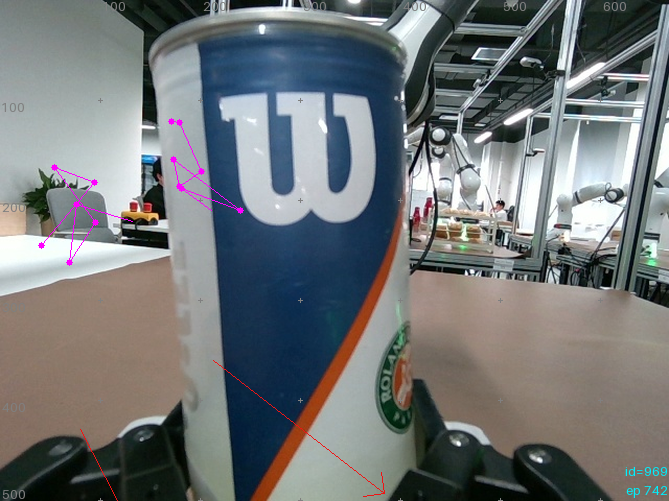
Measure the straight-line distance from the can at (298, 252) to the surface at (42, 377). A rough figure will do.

15 in

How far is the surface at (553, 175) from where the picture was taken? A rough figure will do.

67 in

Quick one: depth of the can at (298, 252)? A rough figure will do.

4 in

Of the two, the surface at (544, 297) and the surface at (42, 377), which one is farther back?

the surface at (544, 297)

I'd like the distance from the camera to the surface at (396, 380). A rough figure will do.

4 in

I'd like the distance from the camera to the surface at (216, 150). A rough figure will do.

3 in

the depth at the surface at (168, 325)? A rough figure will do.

21 in

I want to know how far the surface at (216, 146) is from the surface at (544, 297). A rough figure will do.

37 in

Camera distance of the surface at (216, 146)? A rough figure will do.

3 in

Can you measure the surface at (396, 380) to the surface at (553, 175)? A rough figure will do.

73 in

